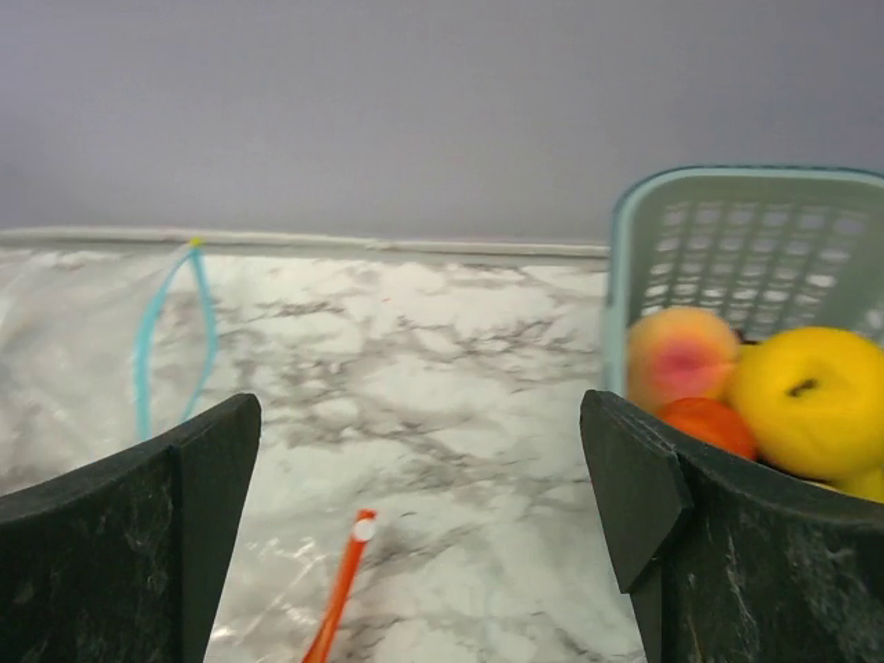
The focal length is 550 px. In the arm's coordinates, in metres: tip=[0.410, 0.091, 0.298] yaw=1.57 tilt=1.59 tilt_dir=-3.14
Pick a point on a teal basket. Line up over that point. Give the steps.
Teal basket: at (775, 249)
Going straight down, the gripper lands at: (480, 634)
Error right in the image ≈ 0.232 m
Error up in the image ≈ 0.212 m
Image right, in the arm's axes = (cos(yaw), sin(yaw)) = (cos(1.57), sin(1.57)) = (0.001, 1.000)
Image up, in the arm's axes = (-sin(yaw), cos(yaw)) = (-1.000, 0.001)
Move = error right × image right + error up × image up = 0.232 × (0.001, 1.000) + 0.212 × (-1.000, 0.001) = (-0.212, 0.232) m
Target = tip + move = (0.410, 0.091) + (-0.212, 0.232) = (0.198, 0.323) m
Distance to move = √((-0.212)² + 0.232²) = 0.314 m
Lined up already (within 0.02 m)? 0.314 ≥ 0.02, so no
